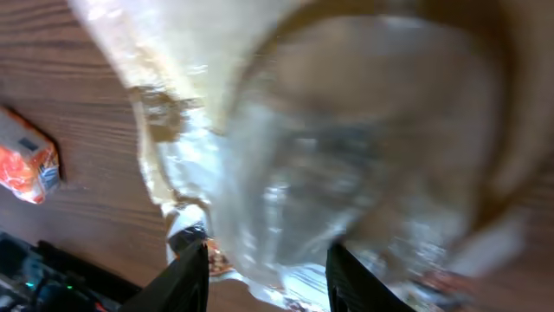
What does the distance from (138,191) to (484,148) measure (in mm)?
206

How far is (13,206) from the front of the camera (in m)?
0.43

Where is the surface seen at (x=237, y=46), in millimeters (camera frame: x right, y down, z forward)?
(-14, -41, 105)

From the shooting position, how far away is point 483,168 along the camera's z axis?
0.306ft

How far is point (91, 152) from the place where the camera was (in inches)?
7.84

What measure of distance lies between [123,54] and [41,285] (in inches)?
20.34

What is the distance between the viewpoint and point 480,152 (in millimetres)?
91

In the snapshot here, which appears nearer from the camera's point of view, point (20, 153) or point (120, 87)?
point (120, 87)

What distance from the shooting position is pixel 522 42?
6.6 cm

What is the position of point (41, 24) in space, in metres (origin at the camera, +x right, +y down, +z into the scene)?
(-0.114, -0.064, 0.136)

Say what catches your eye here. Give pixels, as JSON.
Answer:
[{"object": "bag", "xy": [346, 156]}]

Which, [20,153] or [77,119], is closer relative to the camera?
[77,119]

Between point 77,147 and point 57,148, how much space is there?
33 millimetres

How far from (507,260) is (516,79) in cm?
7.4

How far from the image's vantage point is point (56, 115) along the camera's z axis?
0.19 meters

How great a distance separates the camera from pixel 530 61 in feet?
0.22

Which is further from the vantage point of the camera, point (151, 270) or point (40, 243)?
point (40, 243)

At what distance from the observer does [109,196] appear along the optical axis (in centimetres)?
23.6
